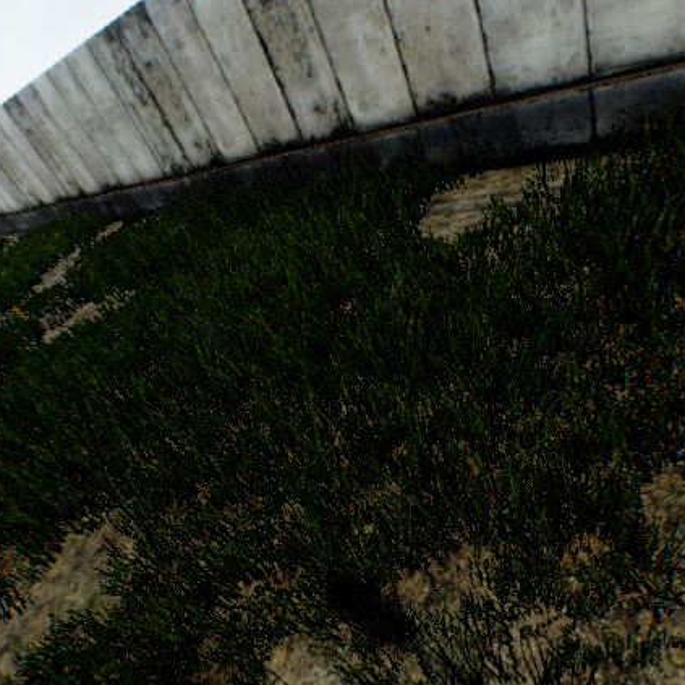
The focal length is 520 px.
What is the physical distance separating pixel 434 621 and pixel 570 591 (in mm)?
766

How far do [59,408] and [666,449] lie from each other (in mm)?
6474

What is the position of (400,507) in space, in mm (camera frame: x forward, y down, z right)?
(3271, 1088, 380)

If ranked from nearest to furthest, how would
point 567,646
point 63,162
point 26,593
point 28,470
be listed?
point 567,646 < point 26,593 < point 28,470 < point 63,162

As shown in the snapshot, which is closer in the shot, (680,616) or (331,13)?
(680,616)

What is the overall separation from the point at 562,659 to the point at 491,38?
6.81m

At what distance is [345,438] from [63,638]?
8.79 feet

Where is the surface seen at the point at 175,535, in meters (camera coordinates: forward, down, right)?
(3.99, 1.56, -1.34)

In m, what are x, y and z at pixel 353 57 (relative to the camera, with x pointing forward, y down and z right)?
(8.00, -4.03, 0.16)

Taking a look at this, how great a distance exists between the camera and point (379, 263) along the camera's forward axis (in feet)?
20.8

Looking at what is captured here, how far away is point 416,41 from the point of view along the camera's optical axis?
287 inches

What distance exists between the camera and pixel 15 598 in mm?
4204

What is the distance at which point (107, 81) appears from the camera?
11956 mm

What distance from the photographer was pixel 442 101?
7585mm

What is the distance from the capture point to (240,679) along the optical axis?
9.64 feet

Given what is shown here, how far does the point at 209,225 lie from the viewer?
10361mm

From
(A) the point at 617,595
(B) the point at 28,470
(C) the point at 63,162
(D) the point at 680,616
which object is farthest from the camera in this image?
(C) the point at 63,162

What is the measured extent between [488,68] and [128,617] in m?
7.22

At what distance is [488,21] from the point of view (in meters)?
6.64

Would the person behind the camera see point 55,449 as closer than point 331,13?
Yes

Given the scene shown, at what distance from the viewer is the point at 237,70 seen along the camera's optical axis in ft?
31.2

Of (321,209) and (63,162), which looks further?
(63,162)

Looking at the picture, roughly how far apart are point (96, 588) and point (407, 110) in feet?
23.9
